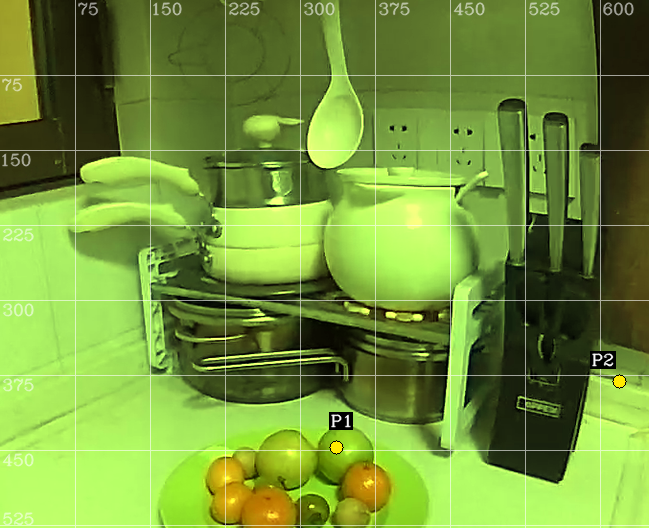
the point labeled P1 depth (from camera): 48 centimetres
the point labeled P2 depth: 63 centimetres
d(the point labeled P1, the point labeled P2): 38 centimetres
